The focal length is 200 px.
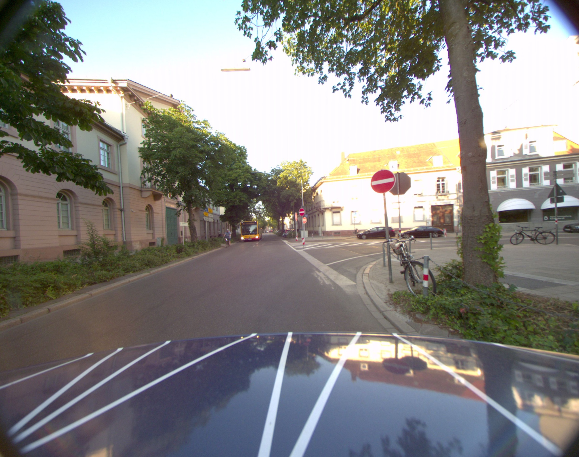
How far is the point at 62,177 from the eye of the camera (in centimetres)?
515

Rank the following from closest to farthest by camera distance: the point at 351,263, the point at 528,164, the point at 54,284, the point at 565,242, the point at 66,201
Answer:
the point at 54,284 < the point at 351,263 < the point at 66,201 < the point at 565,242 < the point at 528,164

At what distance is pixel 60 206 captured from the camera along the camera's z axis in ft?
39.4

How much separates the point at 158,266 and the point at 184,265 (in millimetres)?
1367

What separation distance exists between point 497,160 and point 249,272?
3300cm

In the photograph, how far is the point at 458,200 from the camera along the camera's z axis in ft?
84.1

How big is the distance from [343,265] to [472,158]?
5.92 metres

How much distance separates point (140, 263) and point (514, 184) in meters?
37.0

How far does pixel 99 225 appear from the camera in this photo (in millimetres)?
14148

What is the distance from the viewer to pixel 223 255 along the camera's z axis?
14.4 meters

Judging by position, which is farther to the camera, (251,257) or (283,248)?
(283,248)

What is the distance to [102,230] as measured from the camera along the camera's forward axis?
1439 centimetres

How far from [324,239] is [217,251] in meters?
14.0

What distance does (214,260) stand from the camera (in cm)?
1201

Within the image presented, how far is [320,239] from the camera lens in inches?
1095

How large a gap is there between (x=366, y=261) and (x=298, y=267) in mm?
3169

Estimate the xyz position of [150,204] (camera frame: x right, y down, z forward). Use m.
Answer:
(-13.30, -2.49, 19.25)

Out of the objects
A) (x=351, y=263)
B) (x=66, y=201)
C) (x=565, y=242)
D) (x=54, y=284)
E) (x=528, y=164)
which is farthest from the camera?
(x=528, y=164)

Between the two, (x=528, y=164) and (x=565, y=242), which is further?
(x=528, y=164)

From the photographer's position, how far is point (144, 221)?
18.3 metres

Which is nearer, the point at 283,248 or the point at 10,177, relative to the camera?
the point at 10,177

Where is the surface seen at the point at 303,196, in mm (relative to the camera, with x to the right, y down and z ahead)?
(1792, -4867, 29216)

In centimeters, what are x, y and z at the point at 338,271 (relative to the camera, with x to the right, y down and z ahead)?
(172, 146, 736)
